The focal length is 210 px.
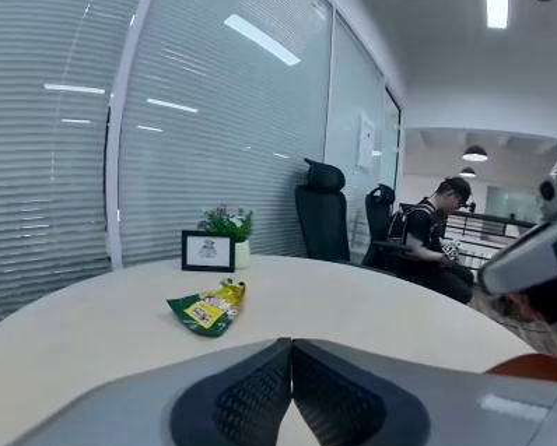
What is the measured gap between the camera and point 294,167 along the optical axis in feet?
3.639

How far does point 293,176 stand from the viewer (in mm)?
1109

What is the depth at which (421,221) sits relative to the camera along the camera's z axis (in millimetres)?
1199

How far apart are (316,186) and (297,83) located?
1.873 feet

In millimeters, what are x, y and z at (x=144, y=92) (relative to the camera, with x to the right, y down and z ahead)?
(-412, -406, 545)

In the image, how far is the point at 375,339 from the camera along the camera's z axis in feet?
0.991

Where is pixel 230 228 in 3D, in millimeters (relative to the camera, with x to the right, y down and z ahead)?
(-137, 15, 592)

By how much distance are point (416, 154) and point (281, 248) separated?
307.8 cm

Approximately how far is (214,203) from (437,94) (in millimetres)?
3448

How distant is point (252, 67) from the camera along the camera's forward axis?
81.1 cm

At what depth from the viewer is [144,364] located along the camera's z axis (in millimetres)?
218

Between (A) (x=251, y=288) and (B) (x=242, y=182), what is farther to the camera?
(B) (x=242, y=182)

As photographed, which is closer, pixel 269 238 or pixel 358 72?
pixel 269 238

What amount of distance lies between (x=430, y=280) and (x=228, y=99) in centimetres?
151.7

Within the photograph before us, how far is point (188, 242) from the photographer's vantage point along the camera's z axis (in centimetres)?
56.2

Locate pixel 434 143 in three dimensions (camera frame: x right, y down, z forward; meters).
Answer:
(2.395, -1.282, 2.734)

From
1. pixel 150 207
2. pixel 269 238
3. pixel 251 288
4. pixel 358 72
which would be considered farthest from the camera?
pixel 358 72

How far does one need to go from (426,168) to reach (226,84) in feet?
10.808

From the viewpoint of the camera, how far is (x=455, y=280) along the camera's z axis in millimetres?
1064

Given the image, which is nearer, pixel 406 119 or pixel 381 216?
pixel 381 216

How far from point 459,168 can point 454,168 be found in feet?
0.291

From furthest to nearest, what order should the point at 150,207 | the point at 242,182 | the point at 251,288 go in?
the point at 242,182, the point at 150,207, the point at 251,288

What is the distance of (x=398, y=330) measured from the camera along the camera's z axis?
1.052 feet
